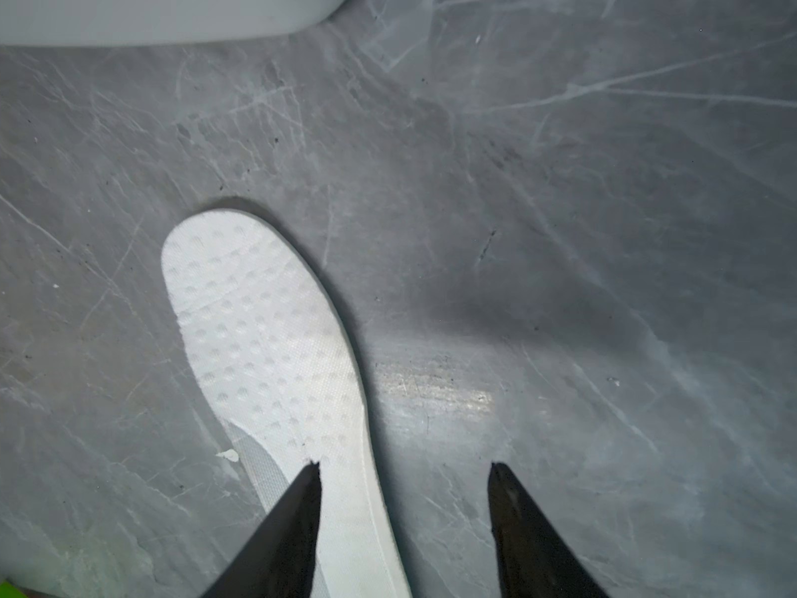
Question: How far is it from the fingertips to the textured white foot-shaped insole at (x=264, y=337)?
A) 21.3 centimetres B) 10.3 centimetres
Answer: B

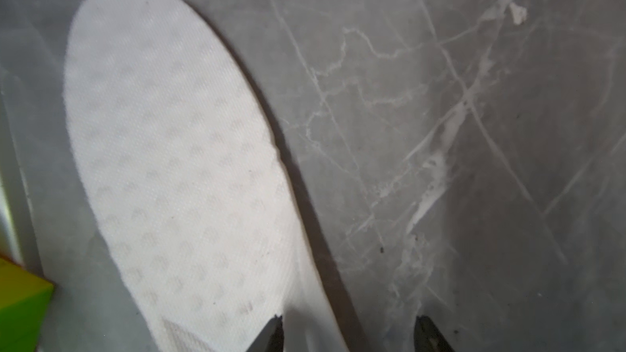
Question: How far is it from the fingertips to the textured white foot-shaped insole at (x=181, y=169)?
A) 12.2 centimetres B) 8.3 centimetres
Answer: B

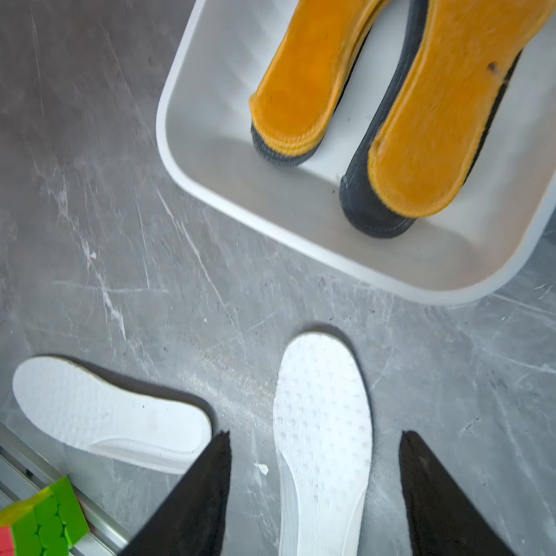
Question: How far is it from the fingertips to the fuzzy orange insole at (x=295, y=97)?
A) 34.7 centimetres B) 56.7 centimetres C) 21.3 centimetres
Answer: C

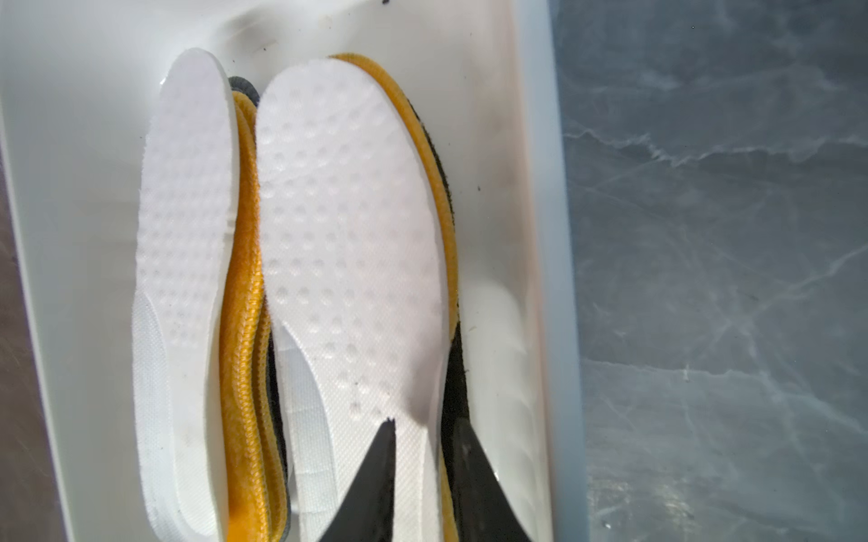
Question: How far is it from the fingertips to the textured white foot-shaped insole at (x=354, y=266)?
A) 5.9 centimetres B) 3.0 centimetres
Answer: A

